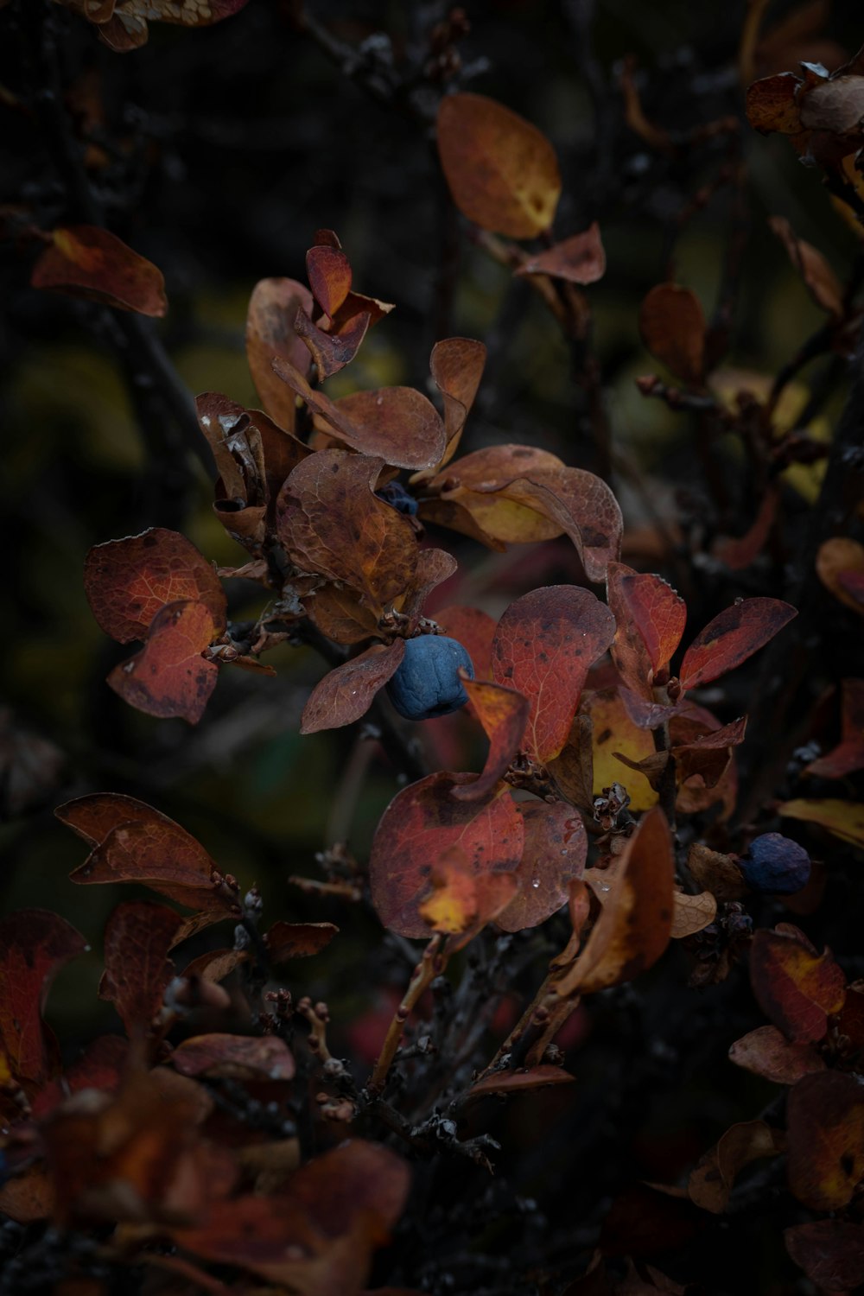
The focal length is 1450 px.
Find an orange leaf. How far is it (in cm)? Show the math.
Location: (630, 914)
Opposite edges: (591, 993), (664, 816)
Apparent size = √((664 - 591)² + (993 - 816)²) = 191 px
Physical size ≈ 1.6 cm
Distance = focal length · physical size / apparent size = 1450 · 1.6 / 191 = 12.1 cm
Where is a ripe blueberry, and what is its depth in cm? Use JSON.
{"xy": [430, 678], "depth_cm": 14.0}
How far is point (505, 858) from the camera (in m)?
0.134
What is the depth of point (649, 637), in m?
0.140
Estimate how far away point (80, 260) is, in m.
0.164
